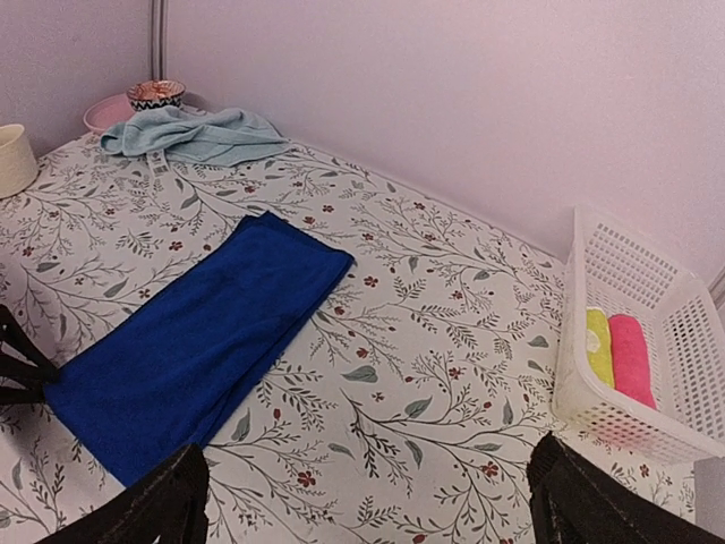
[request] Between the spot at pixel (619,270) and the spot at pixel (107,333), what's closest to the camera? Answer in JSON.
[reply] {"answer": "spot at pixel (107,333)"}
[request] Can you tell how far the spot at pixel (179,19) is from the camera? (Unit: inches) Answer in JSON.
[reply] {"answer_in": 24.4}
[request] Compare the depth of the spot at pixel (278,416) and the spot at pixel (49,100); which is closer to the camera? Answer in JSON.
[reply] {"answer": "spot at pixel (278,416)"}
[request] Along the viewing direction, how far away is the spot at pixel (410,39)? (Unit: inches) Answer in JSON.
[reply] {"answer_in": 19.4}
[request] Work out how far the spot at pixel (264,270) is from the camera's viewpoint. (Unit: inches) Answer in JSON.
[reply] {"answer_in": 16.1}
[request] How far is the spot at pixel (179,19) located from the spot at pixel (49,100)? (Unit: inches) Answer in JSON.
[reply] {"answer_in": 12.2}
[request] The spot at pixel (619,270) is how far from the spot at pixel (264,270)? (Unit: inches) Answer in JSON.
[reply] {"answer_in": 20.3}
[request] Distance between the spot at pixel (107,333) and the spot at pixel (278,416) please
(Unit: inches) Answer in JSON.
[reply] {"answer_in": 7.5}
